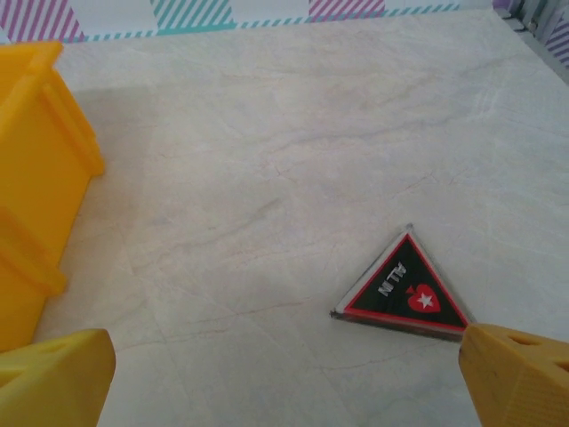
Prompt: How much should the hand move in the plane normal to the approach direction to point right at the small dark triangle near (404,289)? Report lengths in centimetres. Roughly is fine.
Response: Move the gripper 6 cm to the right and 4 cm down.

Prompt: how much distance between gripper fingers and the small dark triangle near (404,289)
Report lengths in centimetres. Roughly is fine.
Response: Something like 10 cm.

